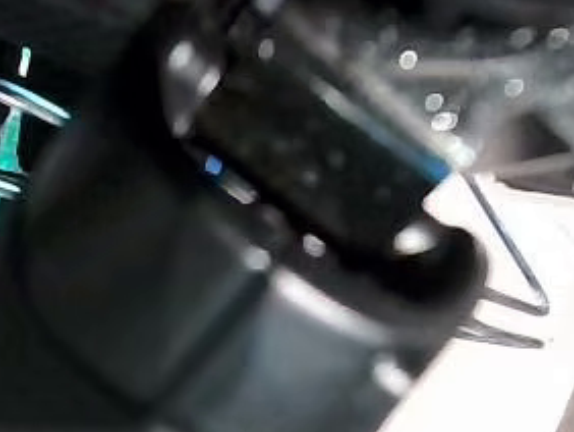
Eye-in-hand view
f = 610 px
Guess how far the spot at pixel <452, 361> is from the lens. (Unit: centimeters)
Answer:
About 95.9cm.
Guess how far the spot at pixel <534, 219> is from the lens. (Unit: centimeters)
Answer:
About 95.8cm.
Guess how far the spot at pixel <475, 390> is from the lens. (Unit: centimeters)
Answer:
About 100.9cm.
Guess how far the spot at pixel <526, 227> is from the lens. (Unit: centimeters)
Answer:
About 95.7cm.
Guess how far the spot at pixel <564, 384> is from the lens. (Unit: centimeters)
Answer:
About 113.4cm.
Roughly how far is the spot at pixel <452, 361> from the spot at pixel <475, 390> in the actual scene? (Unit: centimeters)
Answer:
About 9.0cm.
